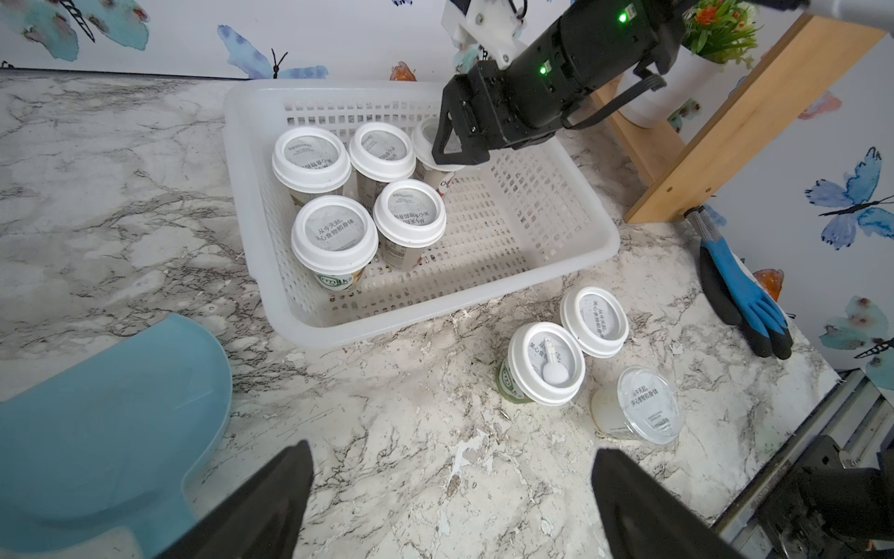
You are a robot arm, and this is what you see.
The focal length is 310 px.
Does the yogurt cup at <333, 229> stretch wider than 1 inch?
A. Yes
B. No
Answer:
A
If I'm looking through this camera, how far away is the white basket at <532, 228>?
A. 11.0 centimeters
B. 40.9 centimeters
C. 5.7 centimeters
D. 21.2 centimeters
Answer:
B
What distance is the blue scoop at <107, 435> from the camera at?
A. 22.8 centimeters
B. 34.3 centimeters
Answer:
A
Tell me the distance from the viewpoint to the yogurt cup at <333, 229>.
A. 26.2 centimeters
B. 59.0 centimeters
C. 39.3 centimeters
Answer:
A
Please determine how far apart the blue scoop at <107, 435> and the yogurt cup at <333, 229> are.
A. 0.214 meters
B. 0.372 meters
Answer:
A
